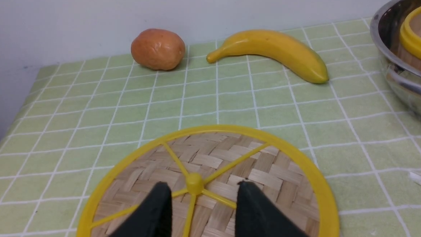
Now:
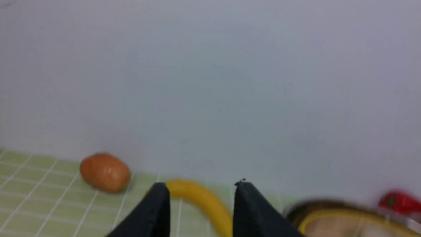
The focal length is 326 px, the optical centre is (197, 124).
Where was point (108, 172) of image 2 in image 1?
[159, 44]
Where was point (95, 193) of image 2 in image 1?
[156, 74]
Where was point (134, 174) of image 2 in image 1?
[189, 47]
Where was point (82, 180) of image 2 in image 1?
[139, 66]
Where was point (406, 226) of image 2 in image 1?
out of view
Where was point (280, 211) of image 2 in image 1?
[372, 34]
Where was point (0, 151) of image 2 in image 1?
[56, 66]
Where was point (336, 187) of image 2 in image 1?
out of view
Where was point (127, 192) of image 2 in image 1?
[187, 66]
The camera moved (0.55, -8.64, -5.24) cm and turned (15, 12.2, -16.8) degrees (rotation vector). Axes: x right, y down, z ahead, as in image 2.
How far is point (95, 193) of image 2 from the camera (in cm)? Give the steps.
Same point in image 1: (156, 74)
Lens distortion: small
With the camera's turn undone = (156, 74) rotated by (-15, -12.2, 16.8) degrees = (88, 138)
Shift in y = 138 - 193 = -55 px
Pixels from centre = 138 - 124 = 14 px
Depth = (focal length * move down - pixels from centre * move ahead) / shift = (326 * (-8.64) - 14 * (-5.24)) / (-55) = (-2816.64 - (-73.36)) / (-55) = -2743.28 / (-55) = 49.9 cm
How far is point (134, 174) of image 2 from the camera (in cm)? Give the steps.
Same point in image 1: (189, 47)
Lens distortion: small
With the camera's turn undone = (189, 47) rotated by (-15, -12.2, 16.8) degrees = (130, 123)
Shift in y = 123 - 174 = -51 px
Pixels from centre = 123 - 124 = -1 px
Depth = (focal length * move down - pixels from centre * move ahead) / shift = (326 * (-8.64) - (-1) * (-5.24)) / (-51) = (-2816.64 - 5.24) / (-51) = -2821.88 / (-51) = 55.3 cm
